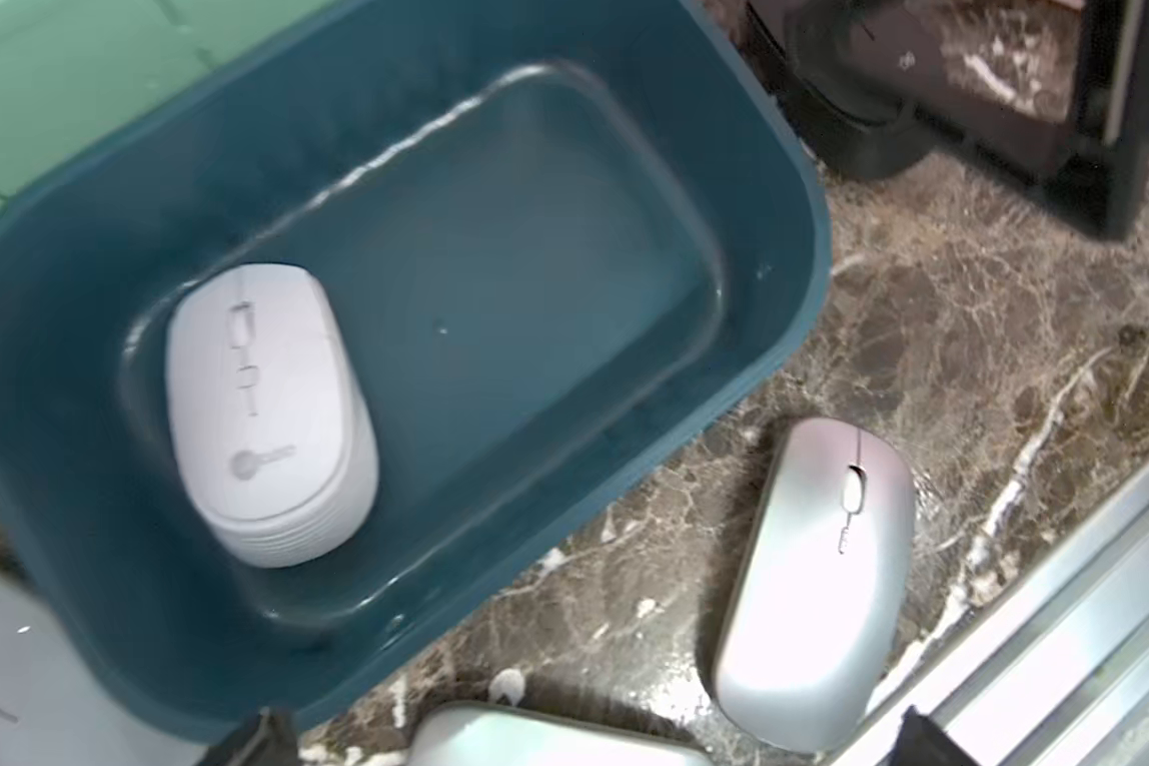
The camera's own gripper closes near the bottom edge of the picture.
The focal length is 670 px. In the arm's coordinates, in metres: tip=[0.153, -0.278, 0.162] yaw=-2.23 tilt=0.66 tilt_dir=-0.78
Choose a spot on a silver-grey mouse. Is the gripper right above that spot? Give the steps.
Silver-grey mouse: at (825, 572)
Spot straight below the gripper: (546, 598)
Offset right in the picture ≈ 0.099 m
Offset up in the picture ≈ 0.010 m
Picture right, in the arm's axes = (cos(yaw), sin(yaw)) = (cos(-2.23), sin(-2.23)) = (-0.612, -0.790)
Picture up, in the arm's axes = (-sin(yaw), cos(yaw)) = (0.790, -0.612)
Move = offset right × picture right + offset up × picture up = 0.099 × (-0.612, -0.790) + 0.010 × (0.790, -0.612) = (-0.053, -0.084) m
Target = tip + move = (0.153, -0.278) + (-0.053, -0.084) = (0.100, -0.362) m
Length of the move = √((-0.053)² + (-0.084)²) = 0.099 m
Lined up (within 0.02 m)? 0.099 ≥ 0.02, so no
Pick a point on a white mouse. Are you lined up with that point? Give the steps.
White mouse: at (271, 430)
Spot straight below the gripper: (546, 598)
Offset right in the picture ≈ -0.091 m
Offset up in the picture ≈ 0.054 m
Picture right, in the arm's axes = (cos(yaw), sin(yaw)) = (cos(-2.23), sin(-2.23)) = (-0.612, -0.790)
Picture up, in the arm's axes = (-sin(yaw), cos(yaw)) = (0.790, -0.612)
Move = offset right × picture right + offset up × picture up = -0.091 × (-0.612, -0.790) + 0.054 × (0.790, -0.612) = (0.098, 0.039) m
Target = tip + move = (0.153, -0.278) + (0.098, 0.039) = (0.251, -0.239) m
Length of the move = √(0.098² + 0.039²) = 0.105 m
Lined up (within 0.02 m)? 0.105 ≥ 0.02, so no
